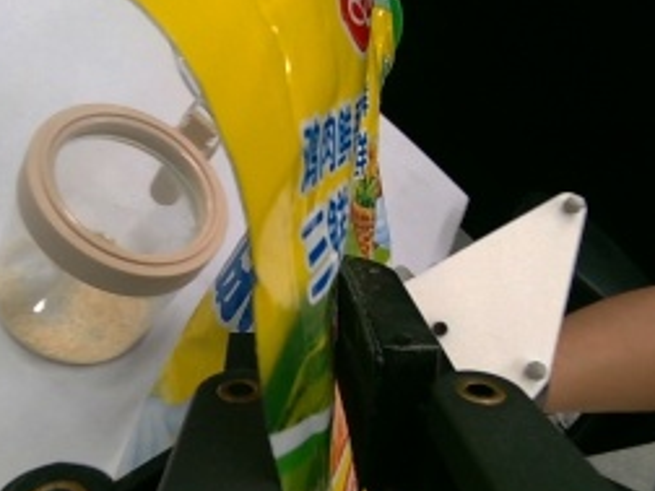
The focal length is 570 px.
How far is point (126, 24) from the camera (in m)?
0.395
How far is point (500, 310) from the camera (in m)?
0.174
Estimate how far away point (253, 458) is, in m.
0.064
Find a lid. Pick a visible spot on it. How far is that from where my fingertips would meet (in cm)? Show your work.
Where the fingertips would meet: pixel (318, 306), depth ≈ 11.2 cm
Lid: pixel (123, 271), depth ≈ 19.7 cm
Ahead = object depth - fingertip depth = 19.7 - 11.2 = 8.5 cm
Right of the fingertips ≈ -6.0 cm
Down from the fingertips ≈ -1.1 cm
Distance = √(ahead² + right² + down²) = √(8.5² + (-6.0)² + (-1.1)²) = 10.5 cm
